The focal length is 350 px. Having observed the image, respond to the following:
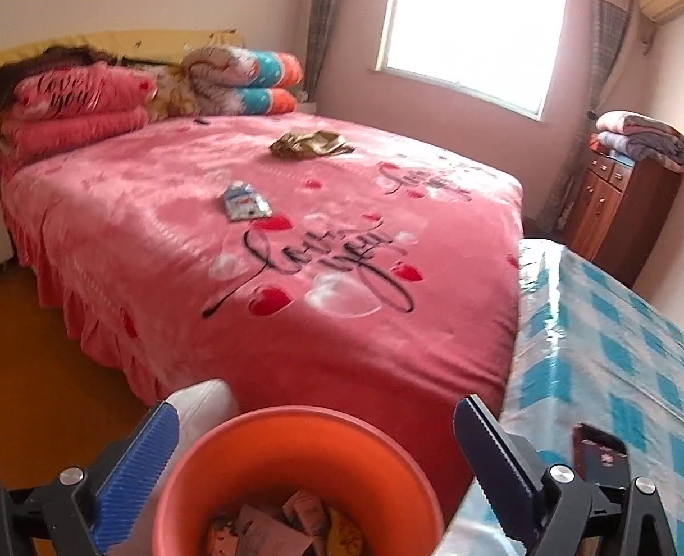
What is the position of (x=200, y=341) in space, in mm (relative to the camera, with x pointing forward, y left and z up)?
(416, 184, -81)

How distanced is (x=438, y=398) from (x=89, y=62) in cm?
172.1

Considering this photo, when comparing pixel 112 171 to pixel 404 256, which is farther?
pixel 112 171

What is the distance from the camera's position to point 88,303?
0.571m

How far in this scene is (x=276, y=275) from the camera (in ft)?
1.542

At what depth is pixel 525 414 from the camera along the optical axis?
236 mm

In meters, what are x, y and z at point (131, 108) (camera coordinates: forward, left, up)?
(1.158, 0.889, 0.762)

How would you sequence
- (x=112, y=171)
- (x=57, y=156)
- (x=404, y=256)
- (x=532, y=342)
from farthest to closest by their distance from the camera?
(x=57, y=156), (x=112, y=171), (x=404, y=256), (x=532, y=342)

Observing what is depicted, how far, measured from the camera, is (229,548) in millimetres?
240

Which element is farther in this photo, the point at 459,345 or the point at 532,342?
the point at 459,345

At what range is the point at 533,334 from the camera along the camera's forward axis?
33.5cm

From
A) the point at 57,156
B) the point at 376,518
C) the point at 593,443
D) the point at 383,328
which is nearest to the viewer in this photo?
the point at 593,443

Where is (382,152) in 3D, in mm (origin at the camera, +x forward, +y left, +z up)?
(1296, -165, 497)

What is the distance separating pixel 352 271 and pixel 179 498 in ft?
1.281

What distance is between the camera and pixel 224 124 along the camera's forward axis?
4.591 ft

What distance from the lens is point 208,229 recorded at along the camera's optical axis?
56.8 cm

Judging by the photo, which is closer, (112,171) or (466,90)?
(112,171)

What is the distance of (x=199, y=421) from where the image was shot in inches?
11.45

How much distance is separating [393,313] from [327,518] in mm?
265

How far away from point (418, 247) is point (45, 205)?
935 millimetres

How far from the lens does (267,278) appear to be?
460 mm

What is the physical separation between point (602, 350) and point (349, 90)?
3003mm

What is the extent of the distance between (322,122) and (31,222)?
1565 millimetres
